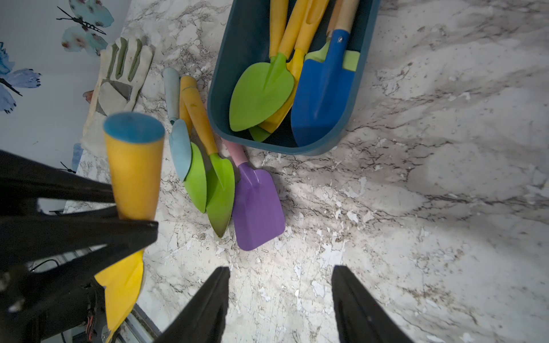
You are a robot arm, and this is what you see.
gripper too close to the purple shovel located at column 258, row 215. which way should it move sideways, left or right?
Answer:
Right.
Up or down: which image direction moves the gripper away from the dark teal storage box located at column 244, row 44?
Answer:
Down.
Left or right in the image: which way should the dark teal storage box located at column 244, row 44 be moved to line up with the gripper?
Answer:
Right.
Determine whether the dark teal storage box located at column 244, row 44 is down or up from the purple shovel located at column 258, row 215 in the image.
Answer:
Up.
